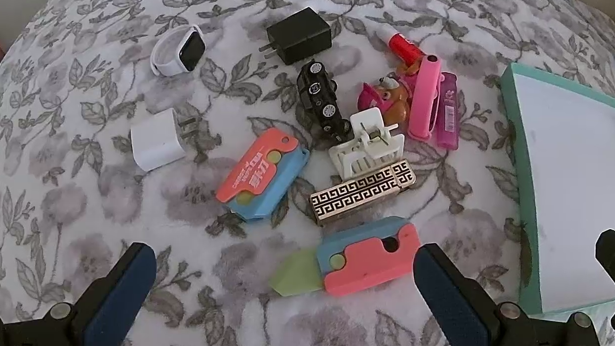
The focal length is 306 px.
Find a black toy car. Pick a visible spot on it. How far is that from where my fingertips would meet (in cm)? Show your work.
Where the fingertips would meet: at (282, 237), depth: about 13.1 cm
Black toy car: at (319, 99), depth: about 23.1 cm
Forward = object depth - fingertip depth = 23.1 - 13.1 = 10.0 cm
Right of the fingertips: about 2.9 cm
Down from the fingertips: about -8.0 cm
Distance = sqrt(forward^2 + right^2 + down^2) = sqrt(10.0^2 + 2.9^2 + (-8.0)^2) = 13.1 cm
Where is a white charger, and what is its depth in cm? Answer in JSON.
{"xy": [155, 145], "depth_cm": 23.3}
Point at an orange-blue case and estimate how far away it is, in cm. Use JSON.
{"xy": [263, 178], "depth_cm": 21.7}
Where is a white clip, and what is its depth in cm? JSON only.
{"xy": [366, 147], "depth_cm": 19.5}
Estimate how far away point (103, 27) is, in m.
0.366
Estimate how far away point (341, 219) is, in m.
0.218
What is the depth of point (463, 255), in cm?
19.3
